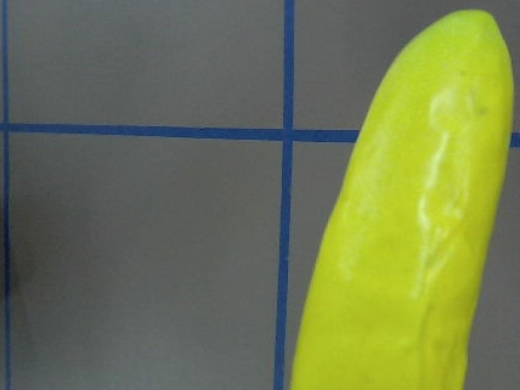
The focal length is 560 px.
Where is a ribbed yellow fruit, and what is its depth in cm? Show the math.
Position in the image: (379, 371)
Opposite edges: (323, 243), (482, 272)
Span in pixels = sqrt((482 - 323)**2 + (272 - 243)**2) = 162 px
Physical span ~ 3.8 cm
Distance = focal length * physical span / span in pixels = 560 * 3.8 / 162 = 13.1 cm
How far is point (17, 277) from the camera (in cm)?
67.6
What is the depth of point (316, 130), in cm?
45.8
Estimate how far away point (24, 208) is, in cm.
66.1
